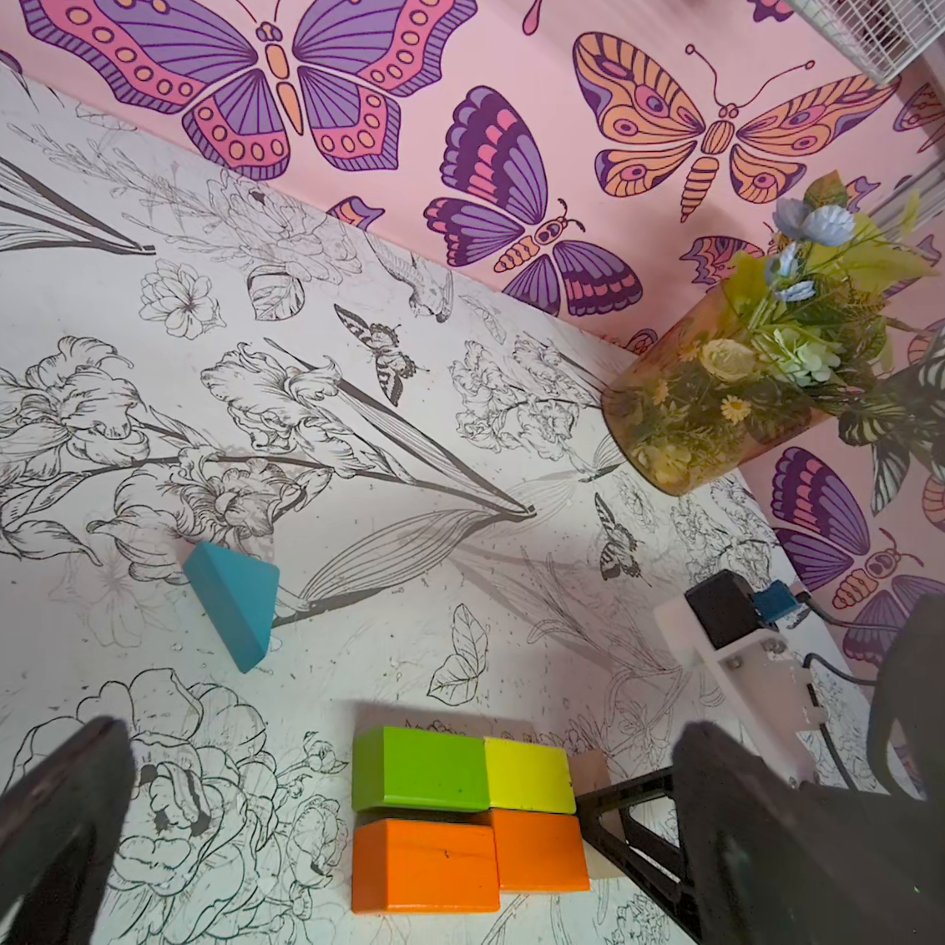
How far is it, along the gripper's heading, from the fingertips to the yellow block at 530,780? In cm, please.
12.4 cm.
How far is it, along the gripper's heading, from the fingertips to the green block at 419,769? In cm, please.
10.6 cm.
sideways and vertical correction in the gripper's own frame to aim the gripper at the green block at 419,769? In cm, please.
Right 0.6 cm, then down 16.2 cm.
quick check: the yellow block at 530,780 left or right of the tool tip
Right.
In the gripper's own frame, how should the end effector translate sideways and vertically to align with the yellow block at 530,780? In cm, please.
Right 6.4 cm, then down 19.6 cm.
